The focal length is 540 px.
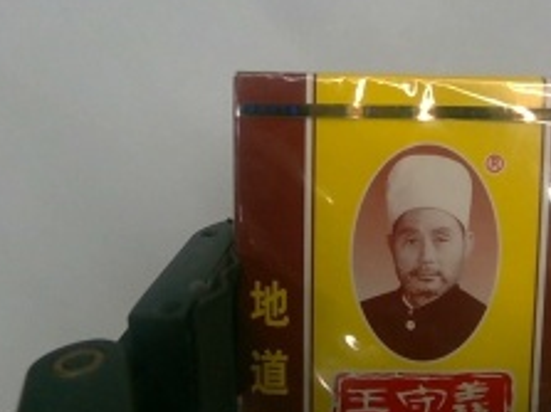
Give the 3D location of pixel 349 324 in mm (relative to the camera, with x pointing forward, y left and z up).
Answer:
(82, -12, -18)

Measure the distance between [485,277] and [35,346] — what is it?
138 mm

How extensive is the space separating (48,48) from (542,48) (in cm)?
15.9

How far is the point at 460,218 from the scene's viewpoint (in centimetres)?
7.8

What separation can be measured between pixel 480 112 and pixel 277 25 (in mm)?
115

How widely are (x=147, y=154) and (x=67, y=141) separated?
1.00 inches

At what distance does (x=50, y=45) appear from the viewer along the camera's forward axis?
188 millimetres

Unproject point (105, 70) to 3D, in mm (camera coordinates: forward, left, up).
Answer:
(184, 53, 43)

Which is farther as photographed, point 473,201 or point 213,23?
point 213,23

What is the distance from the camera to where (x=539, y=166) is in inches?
2.97

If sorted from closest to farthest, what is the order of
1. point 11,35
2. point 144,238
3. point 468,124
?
point 468,124 < point 144,238 < point 11,35

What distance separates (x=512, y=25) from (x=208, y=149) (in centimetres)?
10.5

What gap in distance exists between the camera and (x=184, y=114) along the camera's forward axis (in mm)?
176

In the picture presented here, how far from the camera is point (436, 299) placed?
79 millimetres

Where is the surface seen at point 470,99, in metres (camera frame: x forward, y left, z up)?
(0.077, -0.029, 0.016)

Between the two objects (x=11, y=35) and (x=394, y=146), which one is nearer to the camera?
(x=394, y=146)

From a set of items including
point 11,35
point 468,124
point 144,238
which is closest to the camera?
point 468,124

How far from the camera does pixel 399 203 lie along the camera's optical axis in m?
0.080

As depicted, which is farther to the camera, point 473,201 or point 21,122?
point 21,122

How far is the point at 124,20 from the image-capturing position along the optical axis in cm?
18.6

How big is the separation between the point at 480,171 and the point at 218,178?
0.341ft

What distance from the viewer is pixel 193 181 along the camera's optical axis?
0.560ft

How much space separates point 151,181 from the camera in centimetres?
17.3
